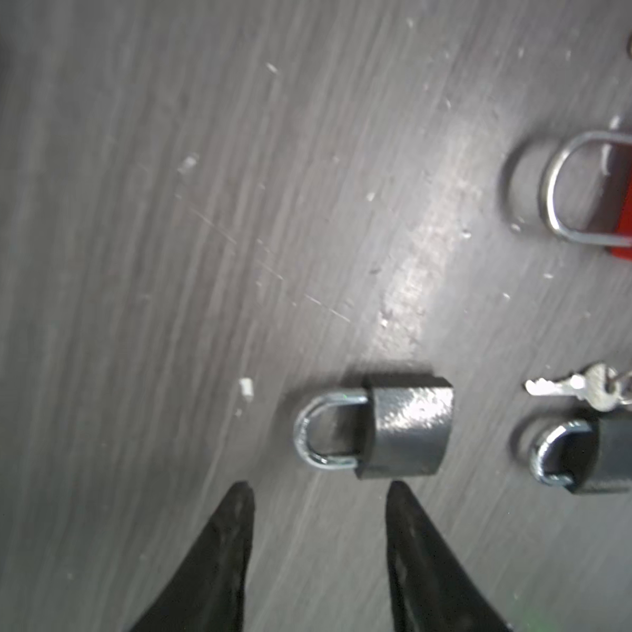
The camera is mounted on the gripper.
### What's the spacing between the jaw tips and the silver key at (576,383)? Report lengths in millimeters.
108 mm

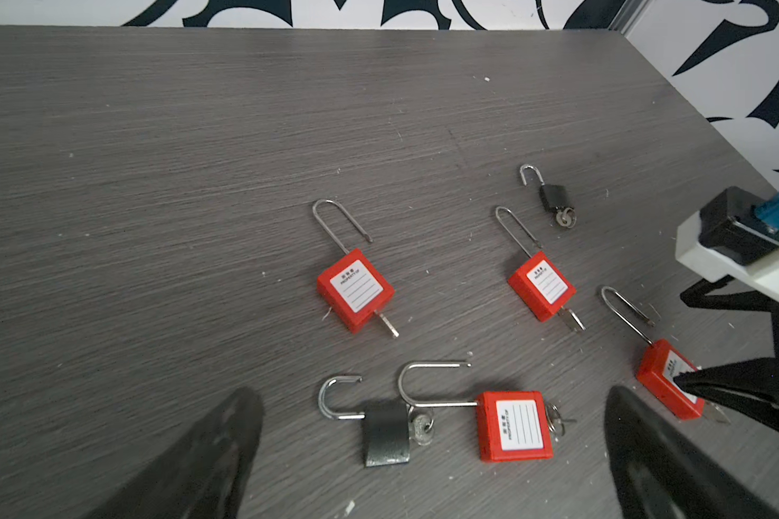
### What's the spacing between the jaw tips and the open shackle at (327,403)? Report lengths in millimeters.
173 mm

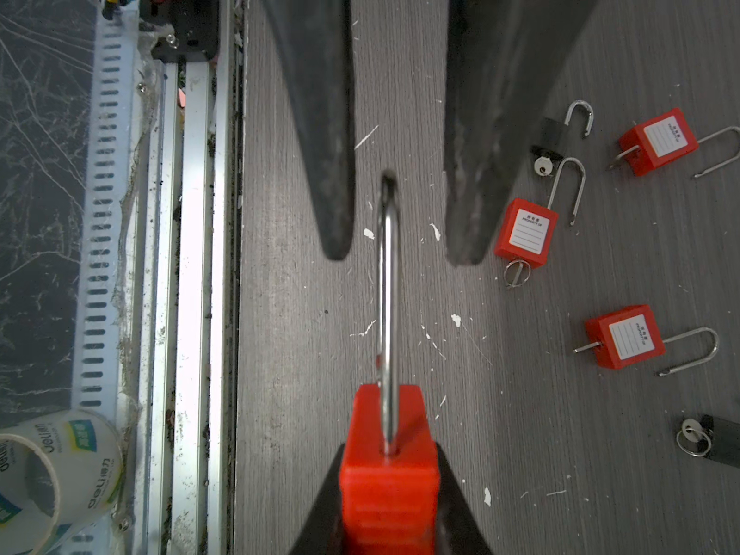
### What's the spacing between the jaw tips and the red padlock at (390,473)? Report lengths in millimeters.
33 mm

